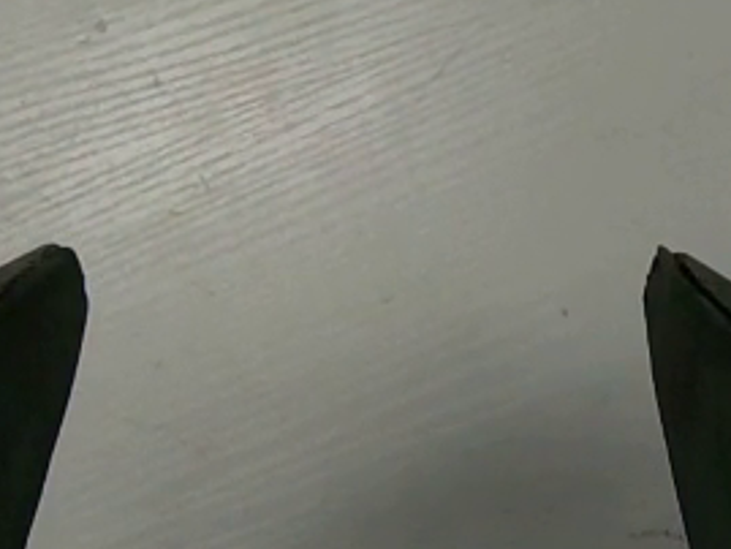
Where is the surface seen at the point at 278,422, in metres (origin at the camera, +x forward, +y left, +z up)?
(0.304, 0.024, -0.041)

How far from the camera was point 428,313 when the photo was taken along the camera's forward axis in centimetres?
30.3

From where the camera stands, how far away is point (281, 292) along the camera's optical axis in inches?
11.92

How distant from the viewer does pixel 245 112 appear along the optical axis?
30.2 cm

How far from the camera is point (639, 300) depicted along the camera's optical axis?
0.303 metres

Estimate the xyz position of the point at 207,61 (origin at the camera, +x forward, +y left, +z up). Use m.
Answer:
(0.301, 0.045, 0.061)

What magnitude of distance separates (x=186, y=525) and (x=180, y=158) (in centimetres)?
10.2

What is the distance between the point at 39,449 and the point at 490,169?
187 mm

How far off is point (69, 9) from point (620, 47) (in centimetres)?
15.9

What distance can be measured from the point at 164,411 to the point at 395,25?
12.6cm

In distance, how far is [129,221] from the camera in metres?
0.302

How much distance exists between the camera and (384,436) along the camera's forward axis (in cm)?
30.4

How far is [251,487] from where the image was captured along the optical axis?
30.4 cm

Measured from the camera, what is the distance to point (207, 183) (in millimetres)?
302

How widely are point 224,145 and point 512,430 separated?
0.374 feet

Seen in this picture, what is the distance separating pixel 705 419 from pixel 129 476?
21.1 centimetres

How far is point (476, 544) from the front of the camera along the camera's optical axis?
0.999 feet

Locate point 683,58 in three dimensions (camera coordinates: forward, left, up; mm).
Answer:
(301, -92, 63)

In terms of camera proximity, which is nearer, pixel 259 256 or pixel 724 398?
pixel 724 398

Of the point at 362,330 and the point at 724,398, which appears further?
the point at 362,330
